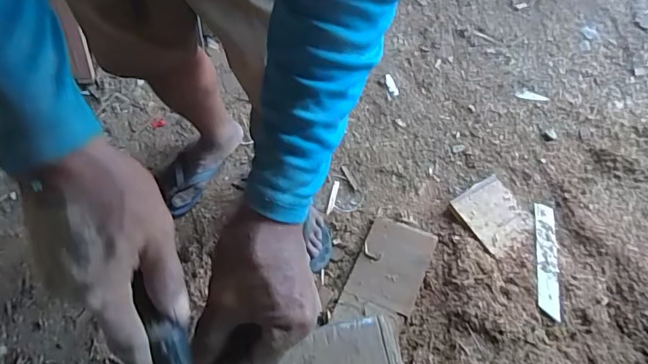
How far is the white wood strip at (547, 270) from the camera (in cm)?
101.3
